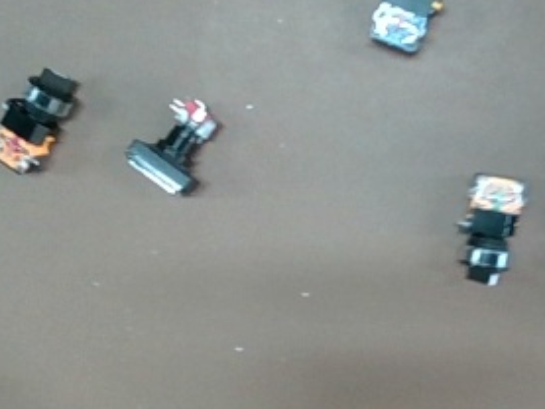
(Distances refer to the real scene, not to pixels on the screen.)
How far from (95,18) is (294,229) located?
8.41 inches

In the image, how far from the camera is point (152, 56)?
571 mm

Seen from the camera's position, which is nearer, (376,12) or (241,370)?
(376,12)

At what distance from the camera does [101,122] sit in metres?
0.58

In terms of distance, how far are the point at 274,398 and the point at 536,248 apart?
0.741 ft

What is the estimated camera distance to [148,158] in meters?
0.55

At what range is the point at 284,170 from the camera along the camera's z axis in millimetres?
562

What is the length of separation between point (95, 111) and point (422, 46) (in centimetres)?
24.6

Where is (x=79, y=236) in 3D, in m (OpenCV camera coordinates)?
(-0.146, 0.025, 0.595)

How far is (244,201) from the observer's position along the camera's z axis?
0.57 m

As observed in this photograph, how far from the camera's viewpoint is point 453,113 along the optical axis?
1.762 feet

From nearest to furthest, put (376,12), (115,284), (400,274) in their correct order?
(376,12)
(400,274)
(115,284)

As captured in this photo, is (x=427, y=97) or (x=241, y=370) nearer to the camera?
(x=427, y=97)

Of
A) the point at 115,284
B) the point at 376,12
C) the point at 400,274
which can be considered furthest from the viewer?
the point at 115,284

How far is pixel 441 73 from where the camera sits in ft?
1.76

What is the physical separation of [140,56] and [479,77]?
0.25 m

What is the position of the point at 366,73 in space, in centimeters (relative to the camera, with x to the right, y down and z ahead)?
(6.8, -9.4, 54.5)

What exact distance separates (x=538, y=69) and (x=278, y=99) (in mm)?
185

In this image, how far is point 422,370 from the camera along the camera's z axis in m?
0.56

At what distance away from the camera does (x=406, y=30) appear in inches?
20.27

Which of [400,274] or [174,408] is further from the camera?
[174,408]

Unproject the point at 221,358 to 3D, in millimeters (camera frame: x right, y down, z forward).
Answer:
(-38, 118, 585)

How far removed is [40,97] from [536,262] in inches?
14.79
